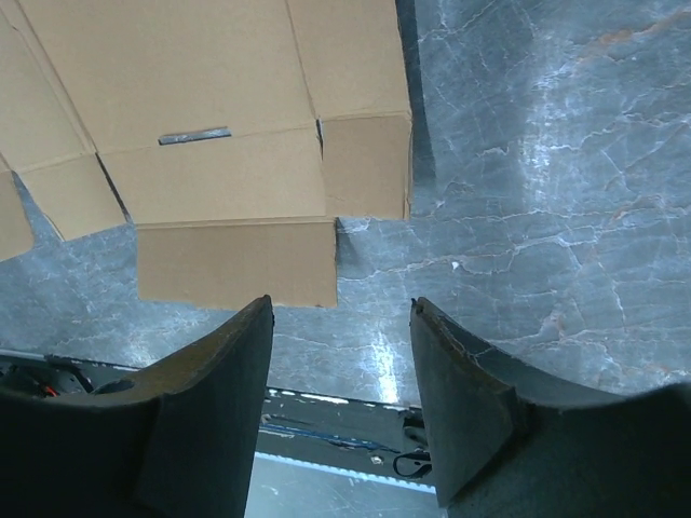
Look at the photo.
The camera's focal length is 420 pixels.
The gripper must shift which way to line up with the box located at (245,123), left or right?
Left.

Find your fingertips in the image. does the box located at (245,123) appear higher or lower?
Higher.

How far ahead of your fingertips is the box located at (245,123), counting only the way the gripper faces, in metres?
About 0.152 m.

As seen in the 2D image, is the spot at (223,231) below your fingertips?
No.

